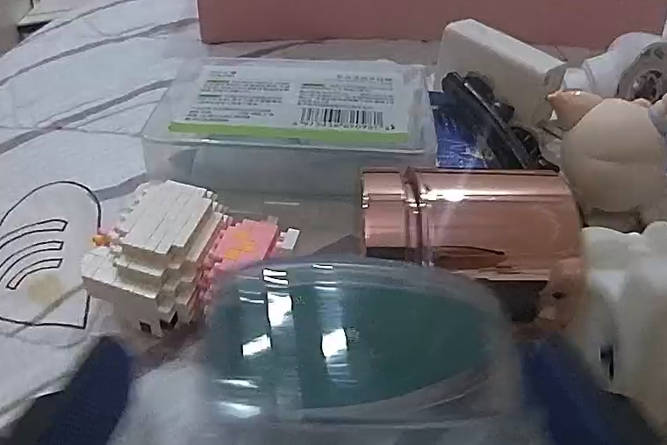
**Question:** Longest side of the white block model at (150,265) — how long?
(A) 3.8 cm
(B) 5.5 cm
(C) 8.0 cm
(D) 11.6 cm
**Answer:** (A)

